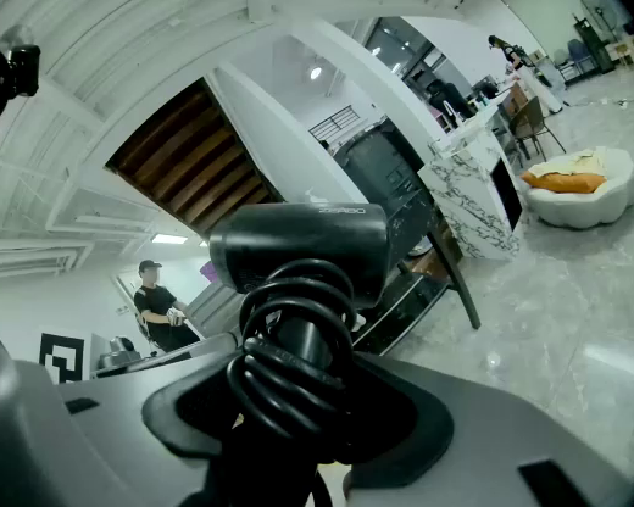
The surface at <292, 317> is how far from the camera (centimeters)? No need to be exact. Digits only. 10
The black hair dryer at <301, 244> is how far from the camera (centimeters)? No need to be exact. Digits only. 11
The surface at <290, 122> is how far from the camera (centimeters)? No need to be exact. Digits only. 125
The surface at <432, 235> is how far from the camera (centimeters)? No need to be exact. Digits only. 73
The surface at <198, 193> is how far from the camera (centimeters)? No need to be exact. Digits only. 197
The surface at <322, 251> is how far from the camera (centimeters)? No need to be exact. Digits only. 11
